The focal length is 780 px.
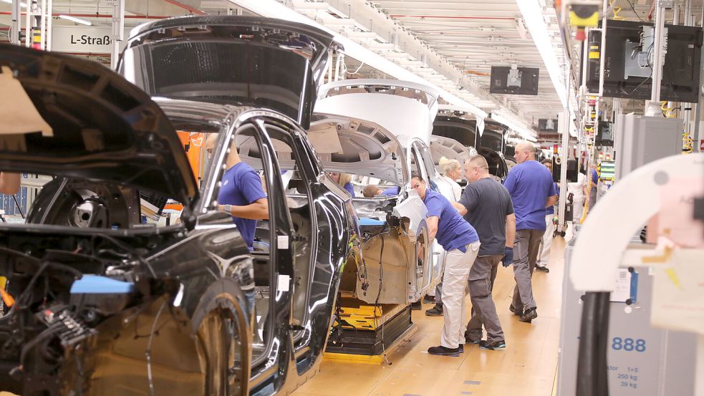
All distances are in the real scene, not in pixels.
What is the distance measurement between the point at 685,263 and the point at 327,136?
5.03 metres

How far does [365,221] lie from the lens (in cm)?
658

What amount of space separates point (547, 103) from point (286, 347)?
34.2 metres

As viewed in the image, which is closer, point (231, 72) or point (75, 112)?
point (75, 112)

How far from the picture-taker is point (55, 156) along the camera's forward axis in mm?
3260

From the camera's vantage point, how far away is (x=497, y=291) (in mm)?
10875

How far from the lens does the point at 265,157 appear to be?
12.9 ft

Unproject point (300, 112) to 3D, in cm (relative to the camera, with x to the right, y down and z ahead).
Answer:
(-34, -56, 513)

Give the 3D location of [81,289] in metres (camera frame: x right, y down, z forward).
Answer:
(-0.87, 0.29, 2.51)

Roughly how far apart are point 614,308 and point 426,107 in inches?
224

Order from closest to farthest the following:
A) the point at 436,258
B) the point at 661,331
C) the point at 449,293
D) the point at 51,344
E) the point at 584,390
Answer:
the point at 584,390
the point at 51,344
the point at 661,331
the point at 449,293
the point at 436,258

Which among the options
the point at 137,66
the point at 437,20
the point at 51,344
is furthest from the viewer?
the point at 437,20

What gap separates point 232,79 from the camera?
5.07m

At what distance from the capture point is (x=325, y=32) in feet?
17.4

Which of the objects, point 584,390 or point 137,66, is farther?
point 137,66

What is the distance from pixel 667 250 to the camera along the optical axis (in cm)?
161

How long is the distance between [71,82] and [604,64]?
6.16 m

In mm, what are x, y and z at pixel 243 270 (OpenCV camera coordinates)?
(-464, 308, 3340)

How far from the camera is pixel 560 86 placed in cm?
1916

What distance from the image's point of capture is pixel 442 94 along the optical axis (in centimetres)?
1734

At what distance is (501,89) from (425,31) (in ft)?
11.6

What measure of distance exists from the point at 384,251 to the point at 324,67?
2.01 meters
